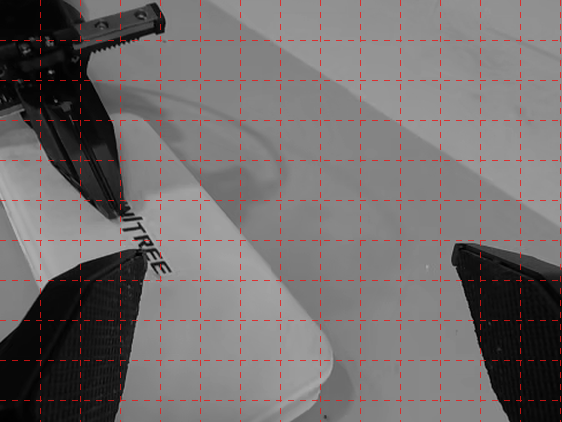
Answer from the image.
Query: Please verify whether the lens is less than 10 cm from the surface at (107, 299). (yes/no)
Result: Yes
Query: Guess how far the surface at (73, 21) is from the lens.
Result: 21 cm
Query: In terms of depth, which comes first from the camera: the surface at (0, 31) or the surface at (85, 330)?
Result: The surface at (85, 330)
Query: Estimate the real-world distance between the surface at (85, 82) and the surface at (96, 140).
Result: 3 cm
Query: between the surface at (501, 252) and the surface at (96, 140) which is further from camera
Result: The surface at (96, 140)
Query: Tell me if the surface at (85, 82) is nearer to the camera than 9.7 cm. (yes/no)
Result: No
